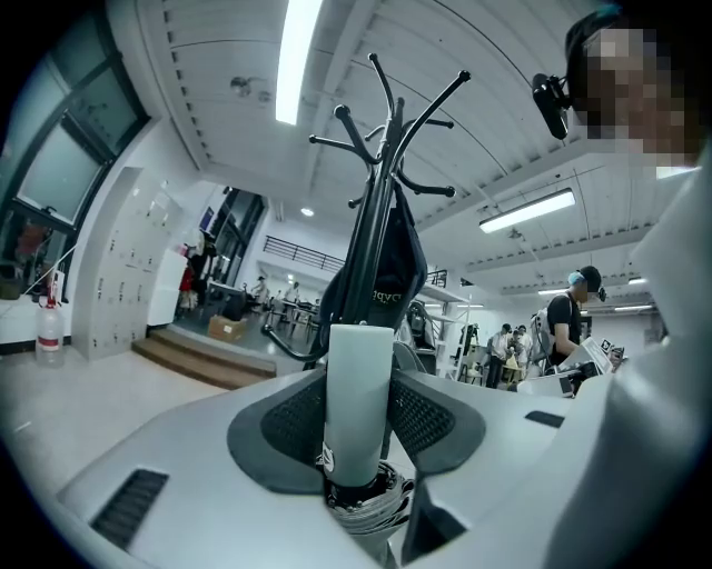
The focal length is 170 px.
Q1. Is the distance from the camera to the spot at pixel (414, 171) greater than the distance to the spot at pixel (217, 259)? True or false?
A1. false

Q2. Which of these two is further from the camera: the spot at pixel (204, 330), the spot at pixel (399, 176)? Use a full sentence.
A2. Comparing how far the spot at pixel (204, 330) and the spot at pixel (399, 176) are from the camera, the farther is the spot at pixel (204, 330).

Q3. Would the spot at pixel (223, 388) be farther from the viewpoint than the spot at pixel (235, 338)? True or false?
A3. false

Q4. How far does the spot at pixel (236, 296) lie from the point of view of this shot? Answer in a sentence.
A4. The distance from the camera to the spot at pixel (236, 296) comes out to 260 cm.

